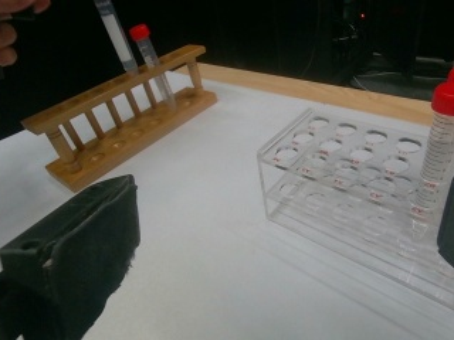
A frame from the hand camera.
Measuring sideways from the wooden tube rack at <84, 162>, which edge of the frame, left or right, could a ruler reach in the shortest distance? left
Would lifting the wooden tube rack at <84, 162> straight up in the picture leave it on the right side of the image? no
